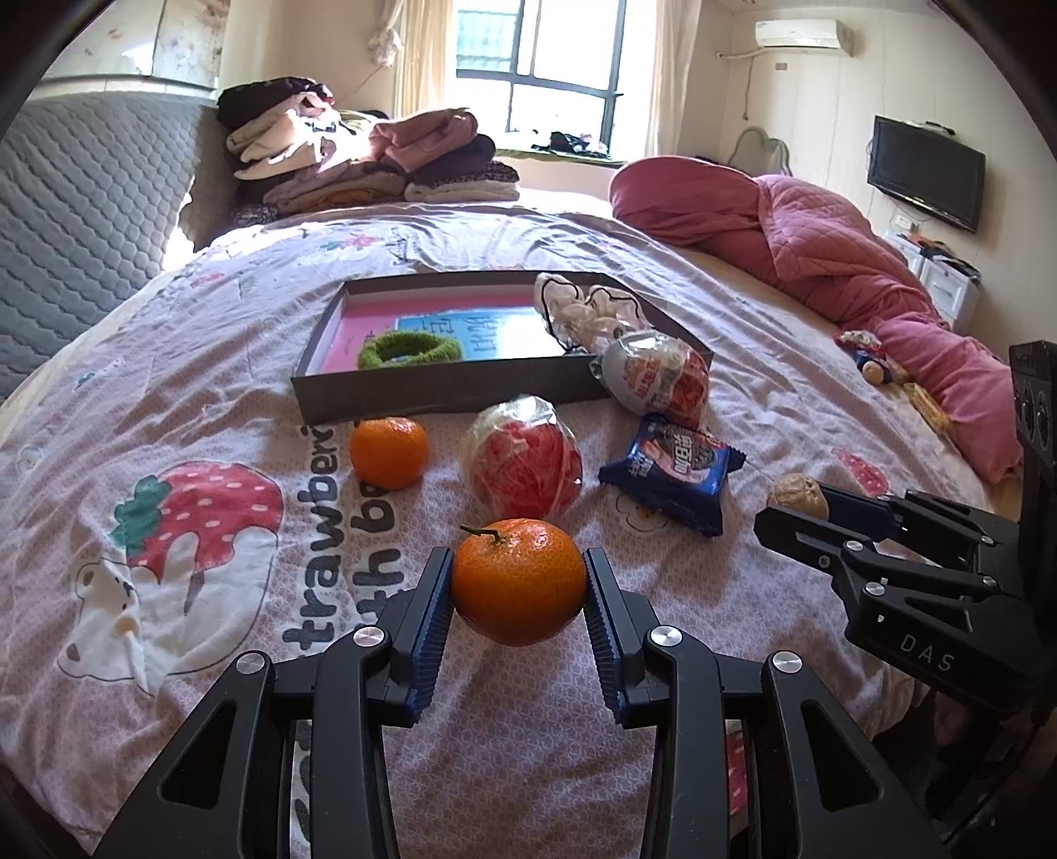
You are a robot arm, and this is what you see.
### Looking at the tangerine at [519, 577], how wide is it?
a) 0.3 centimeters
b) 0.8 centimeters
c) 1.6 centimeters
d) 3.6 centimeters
d

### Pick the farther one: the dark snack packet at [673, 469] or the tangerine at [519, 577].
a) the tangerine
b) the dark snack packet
b

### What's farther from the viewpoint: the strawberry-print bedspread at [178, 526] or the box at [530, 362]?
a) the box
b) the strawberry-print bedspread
a

